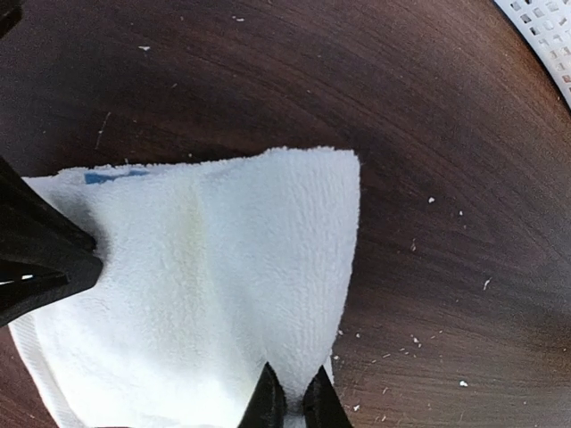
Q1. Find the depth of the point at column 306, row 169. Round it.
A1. About 4 inches

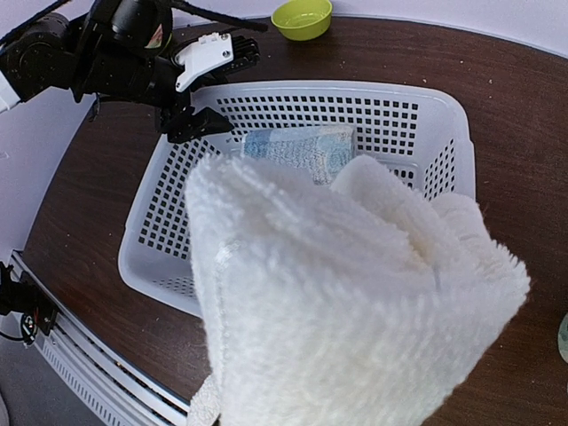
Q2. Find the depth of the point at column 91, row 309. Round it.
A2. About 17 inches

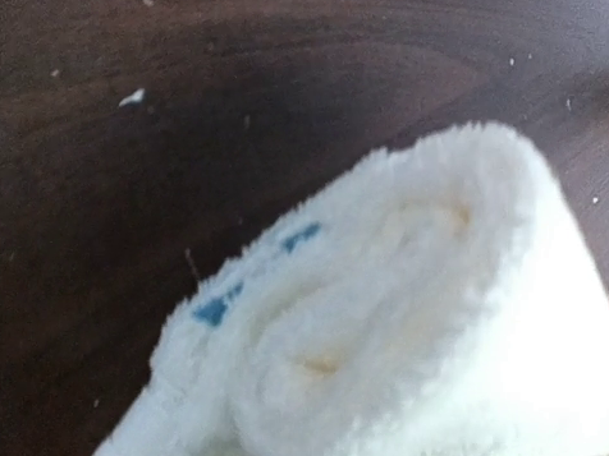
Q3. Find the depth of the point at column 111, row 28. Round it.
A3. About 3 inches

